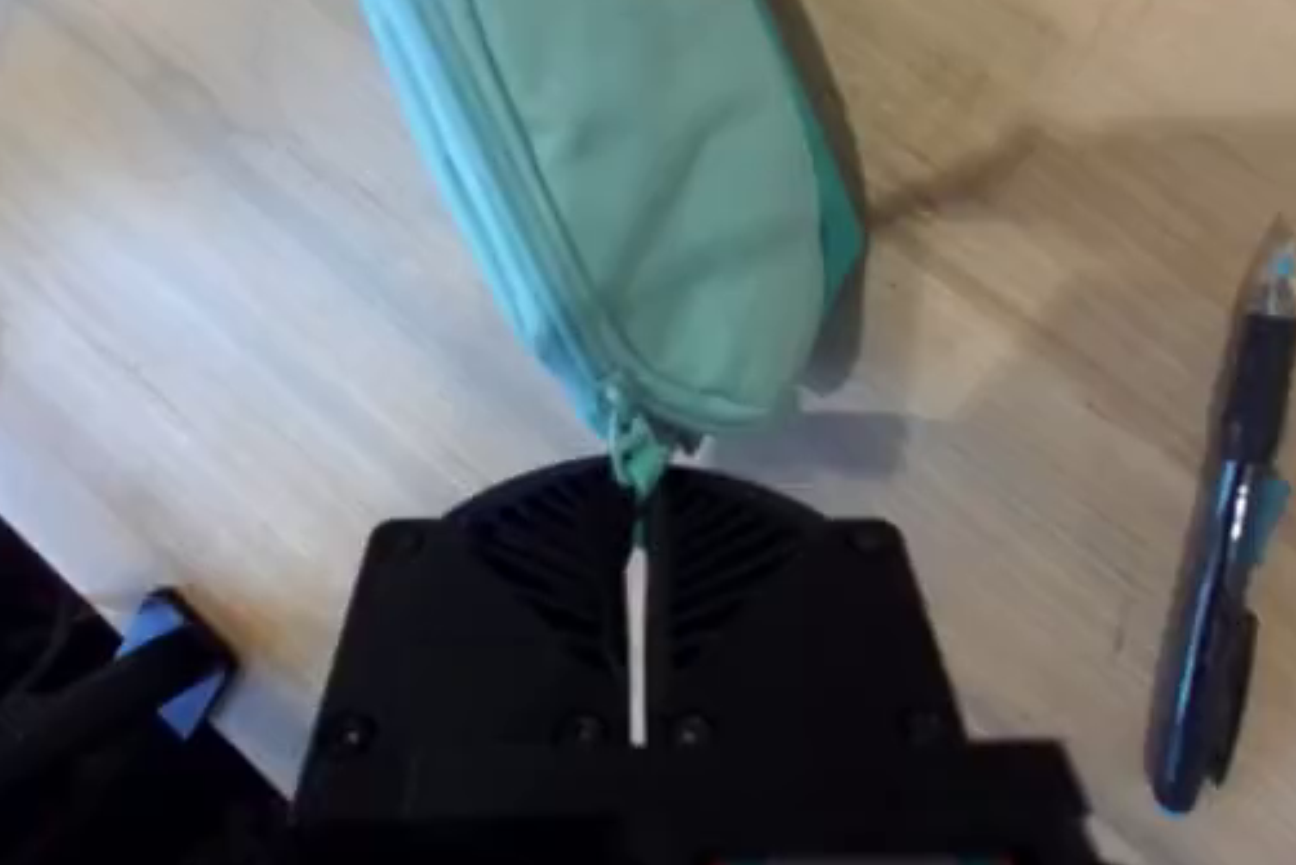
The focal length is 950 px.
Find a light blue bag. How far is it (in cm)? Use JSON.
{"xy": [613, 122], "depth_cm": 19.3}
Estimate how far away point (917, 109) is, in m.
0.235
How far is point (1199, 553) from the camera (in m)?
0.232
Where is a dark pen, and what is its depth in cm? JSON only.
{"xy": [1199, 680], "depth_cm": 23.2}
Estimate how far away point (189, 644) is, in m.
0.364
